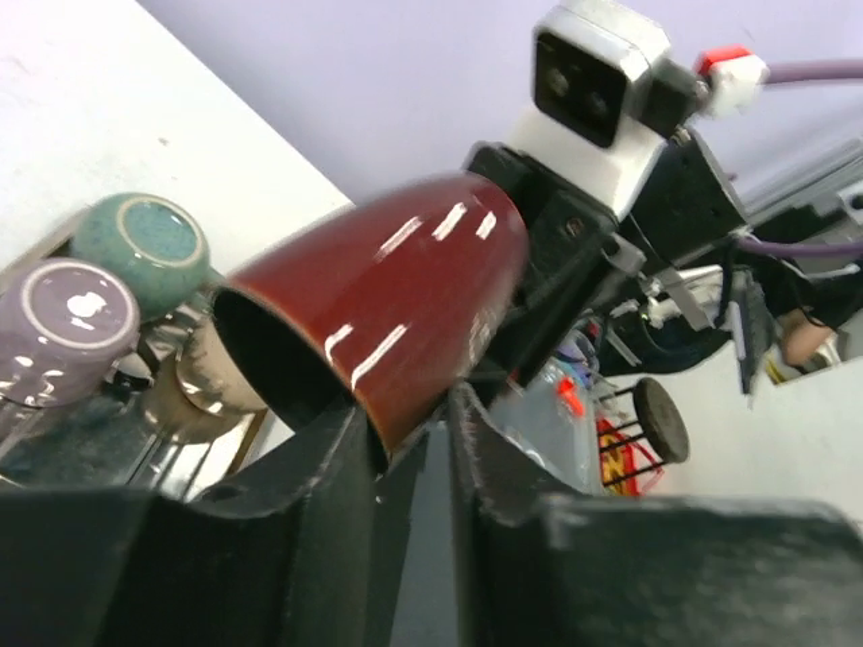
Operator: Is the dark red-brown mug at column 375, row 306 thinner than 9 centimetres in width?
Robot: yes
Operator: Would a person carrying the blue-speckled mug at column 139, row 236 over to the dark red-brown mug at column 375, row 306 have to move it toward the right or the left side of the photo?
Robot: right
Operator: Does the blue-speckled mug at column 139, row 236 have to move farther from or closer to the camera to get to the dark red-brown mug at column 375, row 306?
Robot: closer
